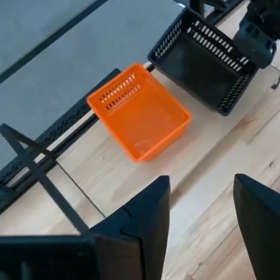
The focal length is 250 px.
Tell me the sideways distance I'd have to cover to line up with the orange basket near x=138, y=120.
About 8.6 centimeters to the left, I think.

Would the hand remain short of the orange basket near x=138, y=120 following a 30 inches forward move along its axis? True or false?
false

